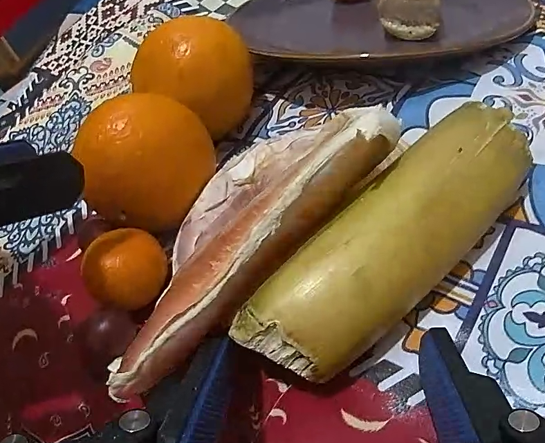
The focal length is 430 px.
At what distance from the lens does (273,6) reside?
0.931 ft

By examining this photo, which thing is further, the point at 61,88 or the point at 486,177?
the point at 61,88

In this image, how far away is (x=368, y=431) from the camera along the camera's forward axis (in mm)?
106

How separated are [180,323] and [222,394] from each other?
0.075 ft

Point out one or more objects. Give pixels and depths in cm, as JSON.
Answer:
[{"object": "dark purple plate", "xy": [310, 26], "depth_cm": 25.7}, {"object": "small mandarin", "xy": [124, 268], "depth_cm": 14.5}, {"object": "longer yellow stalk", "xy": [386, 248], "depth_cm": 11.1}]

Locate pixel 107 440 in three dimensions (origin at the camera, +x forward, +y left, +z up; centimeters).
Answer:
(7.0, 3.3, -4.1)

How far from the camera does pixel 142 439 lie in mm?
71

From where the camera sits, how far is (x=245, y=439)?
0.11m

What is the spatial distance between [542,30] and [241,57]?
169 millimetres

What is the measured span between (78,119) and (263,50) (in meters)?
0.14

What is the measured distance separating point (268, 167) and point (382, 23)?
121 mm

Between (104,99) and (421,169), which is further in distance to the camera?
(104,99)

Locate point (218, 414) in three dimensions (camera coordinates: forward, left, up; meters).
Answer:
(0.093, 0.013, -0.045)

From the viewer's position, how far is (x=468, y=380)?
0.283 feet

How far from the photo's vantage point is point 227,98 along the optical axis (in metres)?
0.19

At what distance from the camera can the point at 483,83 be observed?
6.93 inches

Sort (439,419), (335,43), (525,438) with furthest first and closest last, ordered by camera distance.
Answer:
(335,43) → (439,419) → (525,438)

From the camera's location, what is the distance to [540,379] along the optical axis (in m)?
0.10
